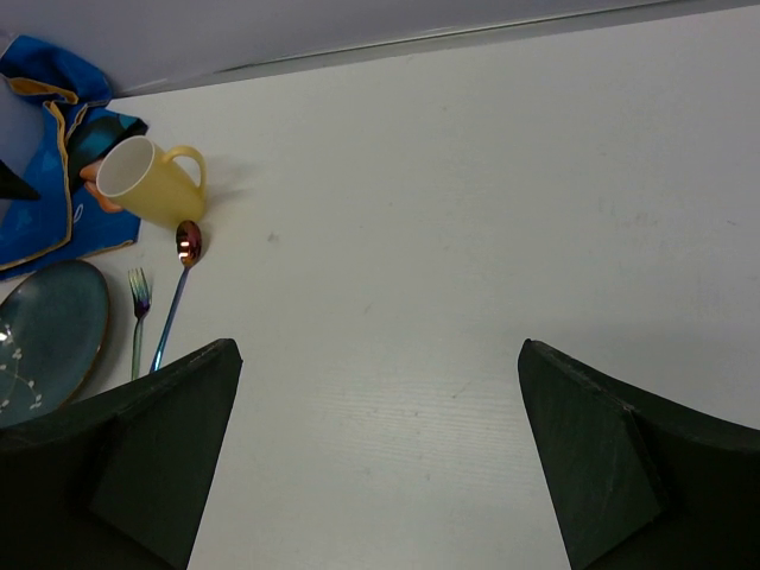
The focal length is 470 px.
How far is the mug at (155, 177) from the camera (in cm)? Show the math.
True span ≈ 8.0 cm
Edge pixels: (141, 217), (165, 152)
Span in the image = sqrt((165 - 141)^2 + (217 - 152)^2) = 69 px
Distance = focal length * true span / span in the image = 470 * 8.0 / 69 = 54.5 cm
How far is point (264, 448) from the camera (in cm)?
43.0
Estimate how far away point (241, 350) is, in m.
0.48
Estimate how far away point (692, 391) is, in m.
0.33
